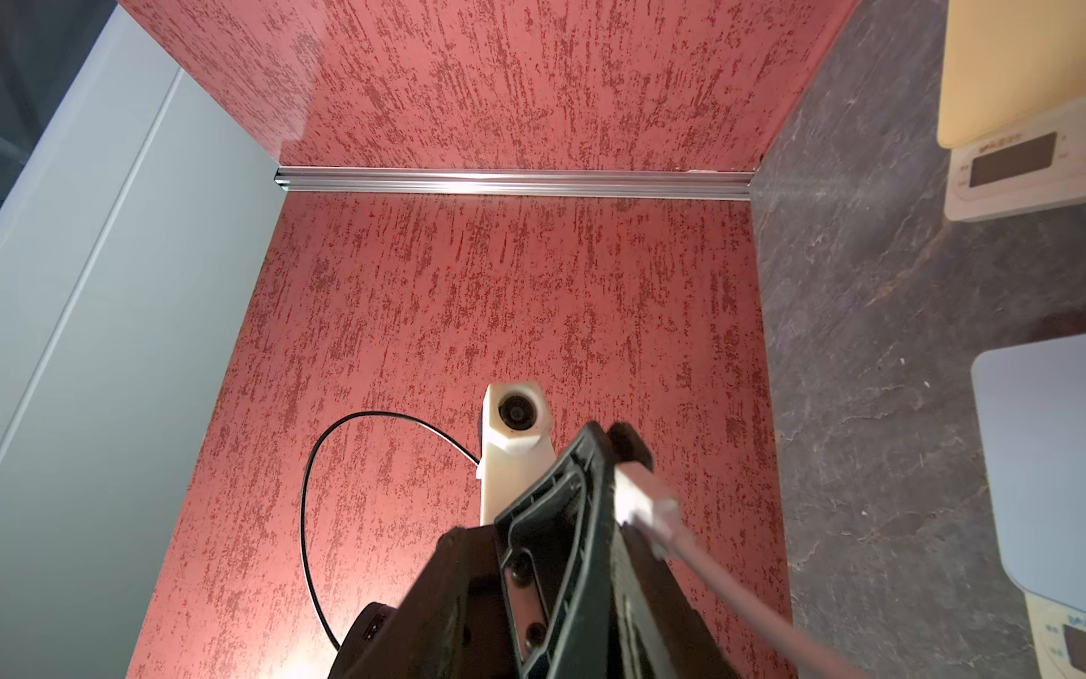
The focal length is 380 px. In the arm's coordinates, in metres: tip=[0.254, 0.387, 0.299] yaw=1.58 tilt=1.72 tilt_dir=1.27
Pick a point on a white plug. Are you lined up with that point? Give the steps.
White plug: at (641, 494)
Spot straight below the gripper: right of the image
Error right in the image ≈ 0.003 m
Error up in the image ≈ -0.015 m
Image right, in the arm's axes = (cos(yaw), sin(yaw)) = (cos(1.58), sin(1.58)) = (-0.009, 1.000)
Image up, in the arm's axes = (-sin(yaw), cos(yaw)) = (-1.000, -0.009)
Move = error right × image right + error up × image up = 0.003 × (-0.009, 1.000) + (-0.015) × (-1.000, -0.009) = (0.015, 0.003) m
Goal = tip + move = (0.254, 0.387) + (0.015, 0.003) = (0.269, 0.390) m
Length of the move = √(0.015² + 0.003²) = 0.015 m
Lined up (within 0.02 m)? 0.015 < 0.02, so yes
